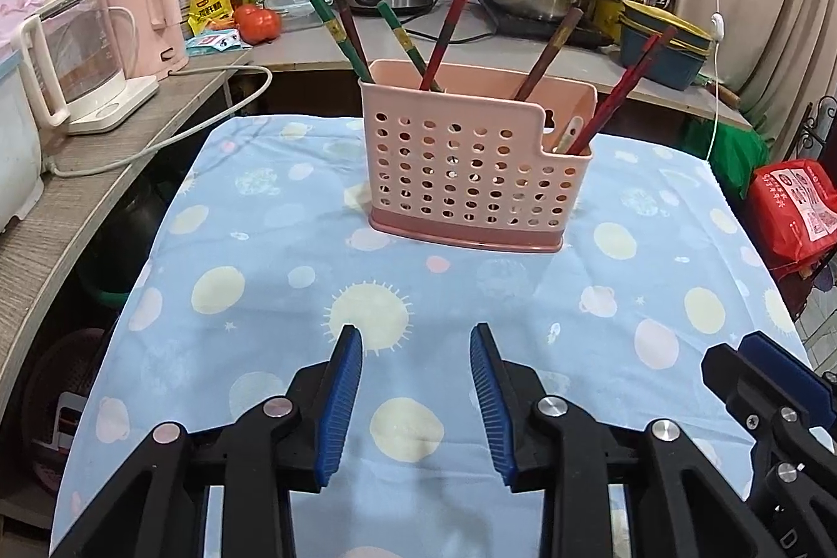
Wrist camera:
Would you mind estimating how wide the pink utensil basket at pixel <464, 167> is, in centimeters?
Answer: Roughly 17.8 cm
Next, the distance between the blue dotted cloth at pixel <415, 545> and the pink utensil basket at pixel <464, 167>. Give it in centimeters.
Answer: Roughly 26.9 cm
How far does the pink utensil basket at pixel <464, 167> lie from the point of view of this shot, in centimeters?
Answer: Roughly 29.4 cm
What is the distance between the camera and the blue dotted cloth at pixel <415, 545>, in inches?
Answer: Roughly 6.8 in
